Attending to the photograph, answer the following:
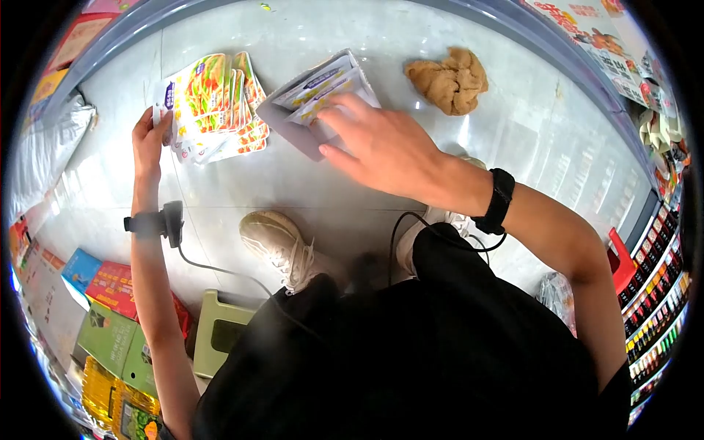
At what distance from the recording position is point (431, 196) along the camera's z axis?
0.673 ft

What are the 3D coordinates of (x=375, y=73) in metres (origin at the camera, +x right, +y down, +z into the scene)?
(0.032, -0.220, 0.285)

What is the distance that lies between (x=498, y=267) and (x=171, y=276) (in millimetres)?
1075

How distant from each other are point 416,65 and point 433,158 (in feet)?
0.565

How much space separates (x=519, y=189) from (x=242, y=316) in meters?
0.666

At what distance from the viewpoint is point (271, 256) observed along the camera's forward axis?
1.341 ft

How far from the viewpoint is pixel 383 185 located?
216 mm

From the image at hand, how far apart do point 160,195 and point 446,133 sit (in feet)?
2.059

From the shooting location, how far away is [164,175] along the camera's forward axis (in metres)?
0.355

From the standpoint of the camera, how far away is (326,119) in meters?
0.214

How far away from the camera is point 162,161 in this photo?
0.335 m

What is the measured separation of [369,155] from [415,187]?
5.3 centimetres

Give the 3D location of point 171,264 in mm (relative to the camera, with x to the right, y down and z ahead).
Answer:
(-570, 136, 521)

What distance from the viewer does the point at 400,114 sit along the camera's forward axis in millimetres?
200

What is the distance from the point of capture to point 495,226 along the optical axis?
193mm

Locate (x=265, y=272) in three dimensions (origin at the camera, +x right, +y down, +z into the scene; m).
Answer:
(-0.231, 0.133, 0.543)

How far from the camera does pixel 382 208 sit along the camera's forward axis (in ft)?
1.447

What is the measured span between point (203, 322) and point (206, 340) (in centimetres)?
6.2
